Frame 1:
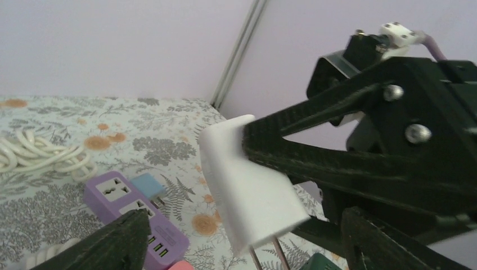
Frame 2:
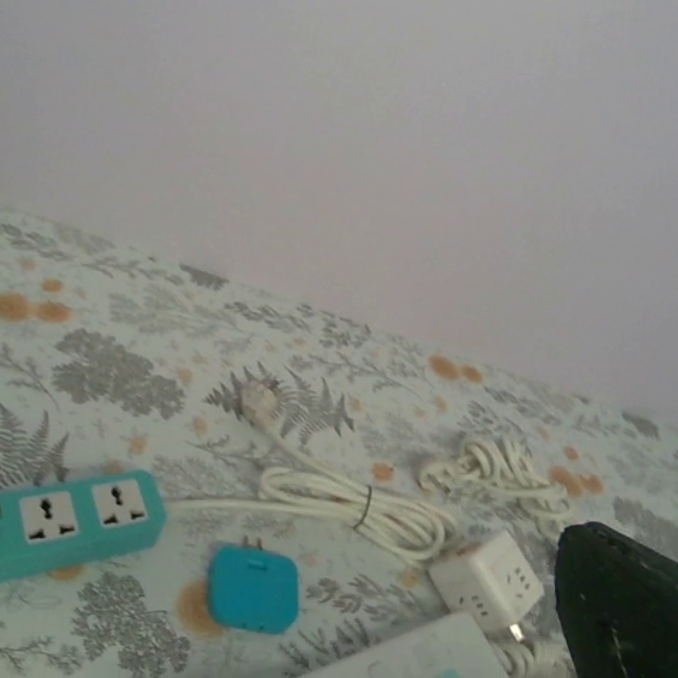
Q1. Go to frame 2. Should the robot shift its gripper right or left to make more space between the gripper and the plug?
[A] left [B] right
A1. A

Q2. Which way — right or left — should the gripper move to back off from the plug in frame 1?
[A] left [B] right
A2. B

